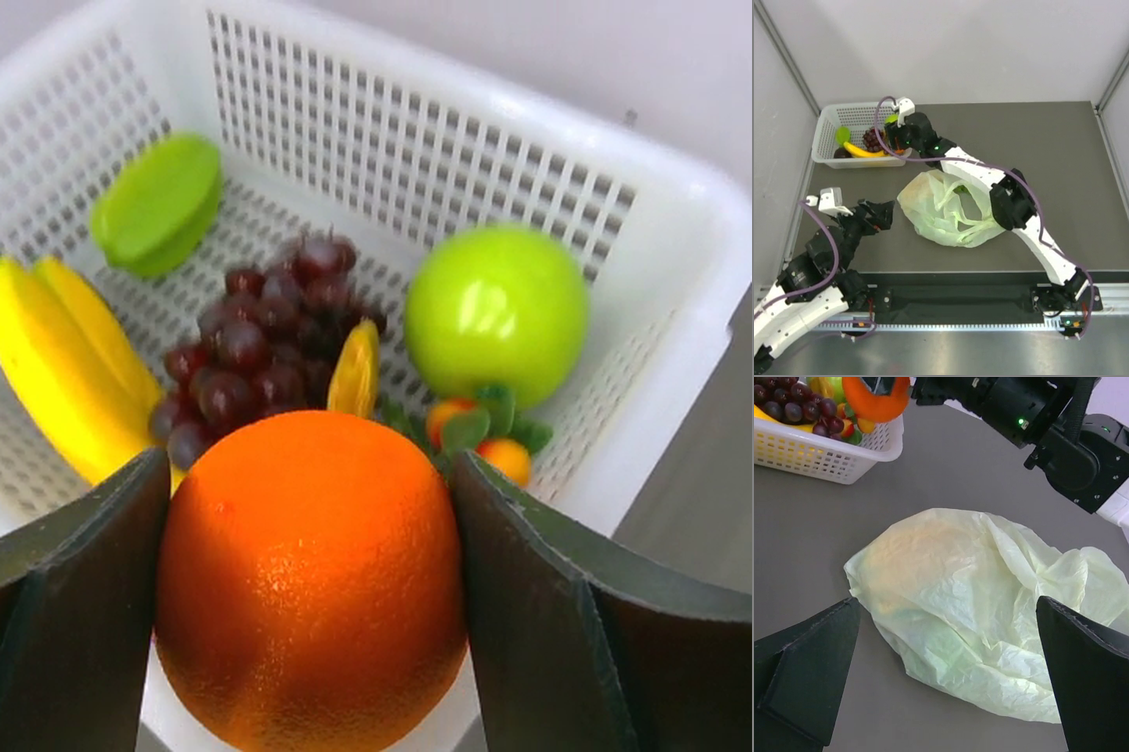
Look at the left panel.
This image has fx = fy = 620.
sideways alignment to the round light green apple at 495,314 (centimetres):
6.9 right
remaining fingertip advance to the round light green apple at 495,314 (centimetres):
9.4
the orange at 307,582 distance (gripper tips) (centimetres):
5.3
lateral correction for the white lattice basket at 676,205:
right
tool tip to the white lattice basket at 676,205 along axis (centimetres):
11.6
